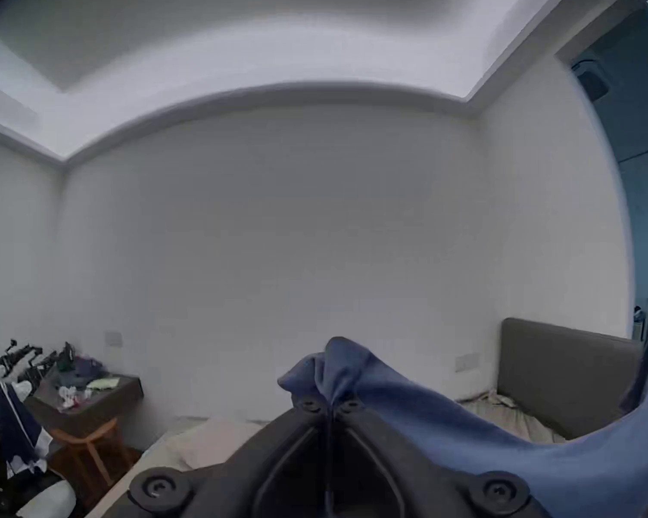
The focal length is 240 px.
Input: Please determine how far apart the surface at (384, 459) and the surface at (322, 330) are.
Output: 1.135 metres
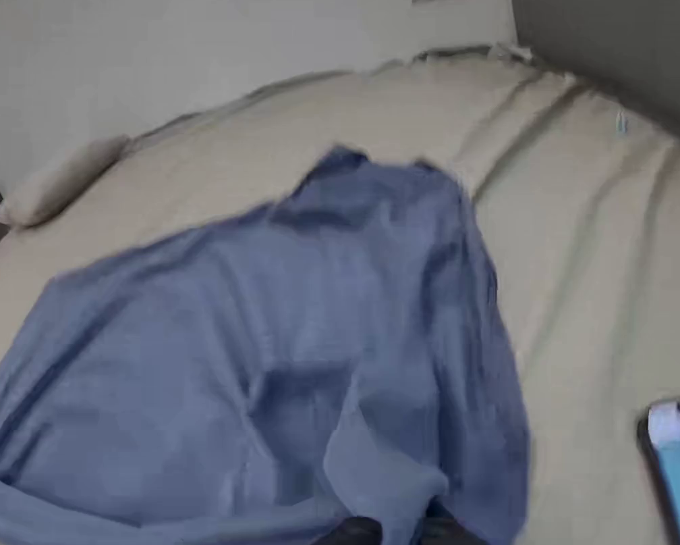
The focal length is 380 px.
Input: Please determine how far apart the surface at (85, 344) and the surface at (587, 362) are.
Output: 0.500 metres
